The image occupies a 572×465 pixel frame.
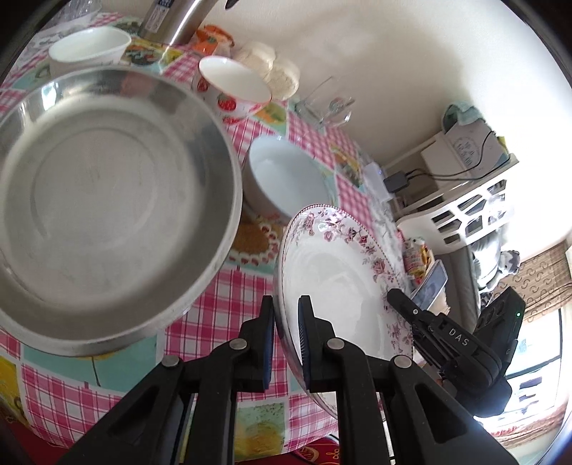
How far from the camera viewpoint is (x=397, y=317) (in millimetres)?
206

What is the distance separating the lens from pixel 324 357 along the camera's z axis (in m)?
0.076

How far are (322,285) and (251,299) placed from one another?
0.233ft

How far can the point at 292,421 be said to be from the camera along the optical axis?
0.177m

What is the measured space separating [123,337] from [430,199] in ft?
2.411

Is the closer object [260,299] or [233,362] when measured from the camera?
[233,362]

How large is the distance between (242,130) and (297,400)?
0.352m

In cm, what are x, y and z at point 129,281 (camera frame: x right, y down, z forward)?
(-10.1, 2.3, 11.6)

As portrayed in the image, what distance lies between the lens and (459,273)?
676 millimetres

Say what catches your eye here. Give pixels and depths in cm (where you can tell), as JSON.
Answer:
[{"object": "pale blue bowl", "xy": [286, 175], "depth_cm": 26.3}, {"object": "large steel bowl", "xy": [107, 200], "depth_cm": 11.6}, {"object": "strawberry-print bowl", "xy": [236, 86], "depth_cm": 25.9}, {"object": "white bowl", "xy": [89, 45]}]

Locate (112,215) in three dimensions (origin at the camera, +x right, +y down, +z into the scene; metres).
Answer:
(-0.120, -0.021, 0.116)

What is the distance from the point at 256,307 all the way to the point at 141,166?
165 millimetres

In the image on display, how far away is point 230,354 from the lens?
0.072 meters

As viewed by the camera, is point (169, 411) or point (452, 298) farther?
point (452, 298)

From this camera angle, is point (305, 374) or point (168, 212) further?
point (168, 212)

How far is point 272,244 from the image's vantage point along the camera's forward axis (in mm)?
247

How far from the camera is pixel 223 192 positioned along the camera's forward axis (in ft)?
0.533

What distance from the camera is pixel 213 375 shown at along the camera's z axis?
61 mm
